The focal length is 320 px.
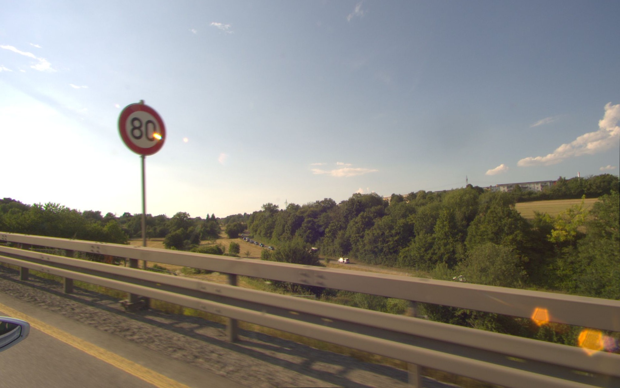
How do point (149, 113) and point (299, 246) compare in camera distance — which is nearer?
point (149, 113)

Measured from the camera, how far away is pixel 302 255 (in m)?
52.2

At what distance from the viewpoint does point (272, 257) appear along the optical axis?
205 feet

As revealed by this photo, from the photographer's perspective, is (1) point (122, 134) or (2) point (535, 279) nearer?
(1) point (122, 134)

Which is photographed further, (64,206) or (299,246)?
(64,206)

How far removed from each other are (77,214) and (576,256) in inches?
4194

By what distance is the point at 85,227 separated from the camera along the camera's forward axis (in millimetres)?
64897

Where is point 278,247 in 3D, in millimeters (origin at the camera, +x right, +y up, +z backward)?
(-5493, -7811, -54498)

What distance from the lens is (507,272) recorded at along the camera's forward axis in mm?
32626

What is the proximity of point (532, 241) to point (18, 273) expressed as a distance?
92695 millimetres

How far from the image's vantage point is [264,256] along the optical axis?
203ft

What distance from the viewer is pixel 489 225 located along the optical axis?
7671cm

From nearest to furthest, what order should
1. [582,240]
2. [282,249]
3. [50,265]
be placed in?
[50,265], [282,249], [582,240]

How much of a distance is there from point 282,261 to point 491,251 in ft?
107

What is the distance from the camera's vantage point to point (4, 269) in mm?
7518

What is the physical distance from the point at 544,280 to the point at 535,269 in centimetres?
254

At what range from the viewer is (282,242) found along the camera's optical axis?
55947 mm

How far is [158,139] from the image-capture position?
195 inches

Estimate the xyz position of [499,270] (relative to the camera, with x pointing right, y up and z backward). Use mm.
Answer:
(19421, -6968, -32619)

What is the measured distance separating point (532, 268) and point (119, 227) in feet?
292

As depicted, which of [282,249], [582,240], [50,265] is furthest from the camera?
[582,240]

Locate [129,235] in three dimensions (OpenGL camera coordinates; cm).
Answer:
(-4191, -802, -7359)

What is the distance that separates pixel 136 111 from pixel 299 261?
5231 centimetres
